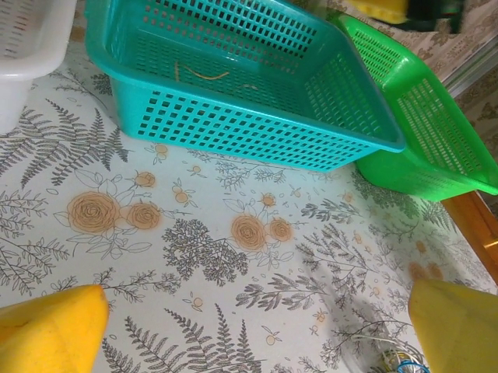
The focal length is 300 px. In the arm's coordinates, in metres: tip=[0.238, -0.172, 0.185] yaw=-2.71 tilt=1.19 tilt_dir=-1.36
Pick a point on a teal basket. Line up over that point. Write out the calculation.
Teal basket: at (260, 81)
Spot straight below the gripper: (141, 371)
Offset right in the image ≈ 0.094 m
Offset up in the image ≈ 0.402 m
Image right, in the arm's axes = (cos(yaw), sin(yaw)) = (cos(-2.71), sin(-2.71)) = (-0.908, -0.418)
Image up, in the arm's axes = (-sin(yaw), cos(yaw)) = (0.418, -0.908)
Move = offset right × image right + offset up × image up = 0.094 × (-0.908, -0.418) + 0.402 × (0.418, -0.908) = (0.083, -0.404) m
Target = tip + move = (0.238, -0.172) + (0.083, -0.404) = (0.321, -0.576) m
Distance to move = √(0.083² + (-0.404)²) = 0.412 m
Lined up before the move (within 0.02 m)? 0.412 ≥ 0.02, so no
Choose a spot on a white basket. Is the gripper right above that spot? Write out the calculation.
White basket: at (23, 46)
Spot straight below the gripper: (141, 371)
Offset right in the image ≈ -0.179 m
Offset up in the image ≈ 0.271 m
Image right, in the arm's axes = (cos(yaw), sin(yaw)) = (cos(-2.71), sin(-2.71)) = (-0.908, -0.418)
Image up, in the arm's axes = (-sin(yaw), cos(yaw)) = (0.418, -0.908)
Move = offset right × image right + offset up × image up = -0.179 × (-0.908, -0.418) + 0.271 × (0.418, -0.908) = (0.276, -0.171) m
Target = tip + move = (0.238, -0.172) + (0.276, -0.171) = (0.514, -0.343) m
Distance to move = √(0.276² + (-0.171)²) = 0.325 m
Lined up (within 0.02 m)? 0.325 ≥ 0.02, so no
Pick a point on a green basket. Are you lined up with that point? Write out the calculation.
Green basket: at (417, 169)
Spot straight below the gripper: (141, 371)
Offset right in the image ≈ 0.295 m
Offset up in the image ≈ 0.241 m
Image right, in the arm's axes = (cos(yaw), sin(yaw)) = (cos(-2.71), sin(-2.71)) = (-0.908, -0.418)
Image up, in the arm's axes = (-sin(yaw), cos(yaw)) = (0.418, -0.908)
Move = offset right × image right + offset up × image up = 0.295 × (-0.908, -0.418) + 0.241 × (0.418, -0.908) = (-0.167, -0.342) m
Target = tip + move = (0.238, -0.172) + (-0.167, -0.342) = (0.071, -0.514) m
Distance to move = √((-0.167)² + (-0.342)²) = 0.381 m
Lined up (within 0.02 m)? 0.381 ≥ 0.02, so no
